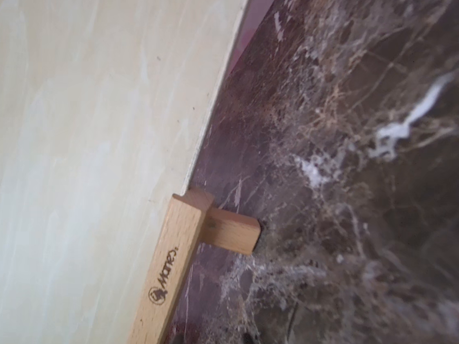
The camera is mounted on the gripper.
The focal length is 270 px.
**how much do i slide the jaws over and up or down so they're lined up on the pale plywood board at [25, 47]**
0.078 m left; 0.077 m up.

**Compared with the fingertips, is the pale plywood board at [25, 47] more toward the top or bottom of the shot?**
Top.

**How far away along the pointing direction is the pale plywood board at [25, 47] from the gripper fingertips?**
0.060 m.

